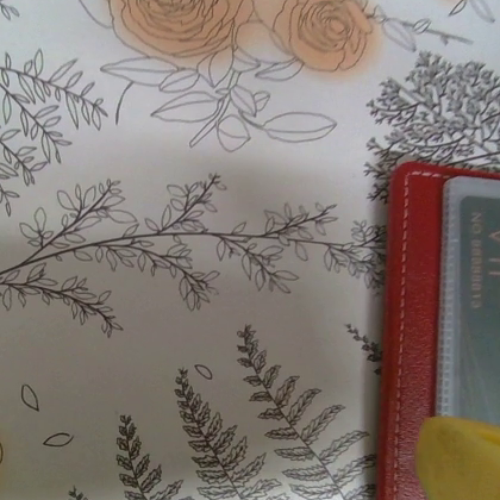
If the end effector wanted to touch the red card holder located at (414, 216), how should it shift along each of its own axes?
right 58 mm, then up 32 mm, then forward 46 mm
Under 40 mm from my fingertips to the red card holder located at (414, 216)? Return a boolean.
false
